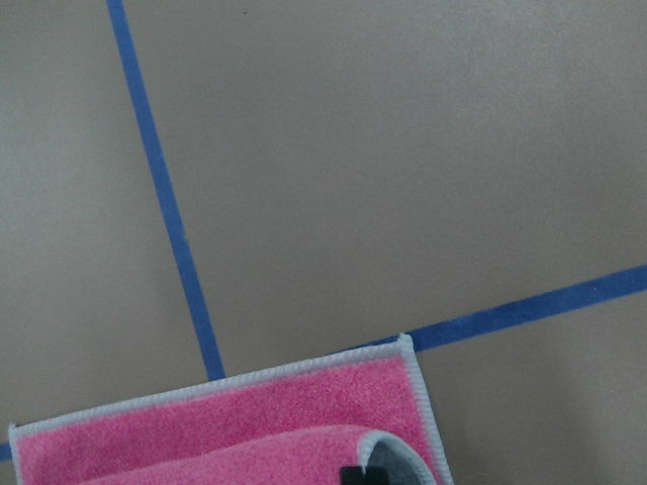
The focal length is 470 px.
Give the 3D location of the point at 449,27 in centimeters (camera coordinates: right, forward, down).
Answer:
(6.0, 22.1, -10.1)

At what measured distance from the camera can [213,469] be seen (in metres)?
0.192

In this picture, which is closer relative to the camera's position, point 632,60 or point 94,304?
point 632,60

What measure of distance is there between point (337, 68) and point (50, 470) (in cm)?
28.0

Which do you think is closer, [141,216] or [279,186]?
[279,186]

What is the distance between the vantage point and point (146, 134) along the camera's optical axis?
0.875ft

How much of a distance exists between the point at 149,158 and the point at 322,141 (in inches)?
4.06

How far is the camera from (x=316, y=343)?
0.758ft

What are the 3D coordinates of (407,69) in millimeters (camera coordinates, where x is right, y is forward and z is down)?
(41, 226, -83)

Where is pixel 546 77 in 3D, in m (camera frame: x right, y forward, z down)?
(0.099, 0.207, -0.073)

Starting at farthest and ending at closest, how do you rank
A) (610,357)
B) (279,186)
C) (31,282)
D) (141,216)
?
(31,282), (141,216), (279,186), (610,357)

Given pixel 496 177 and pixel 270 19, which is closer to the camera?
pixel 496 177

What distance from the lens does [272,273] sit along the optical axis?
0.787 feet

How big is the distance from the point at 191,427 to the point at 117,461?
0.170ft

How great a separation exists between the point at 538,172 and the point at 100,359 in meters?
0.251

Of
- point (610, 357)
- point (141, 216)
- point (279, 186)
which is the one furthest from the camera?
point (141, 216)

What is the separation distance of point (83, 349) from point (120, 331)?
0.093 feet

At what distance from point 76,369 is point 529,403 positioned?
24.4 centimetres

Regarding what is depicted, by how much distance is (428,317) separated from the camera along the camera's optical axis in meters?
0.216

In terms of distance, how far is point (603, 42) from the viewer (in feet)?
0.660

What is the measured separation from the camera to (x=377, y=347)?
0.724 ft

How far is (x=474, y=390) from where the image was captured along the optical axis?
20.9 cm

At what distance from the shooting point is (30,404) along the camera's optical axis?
0.281m
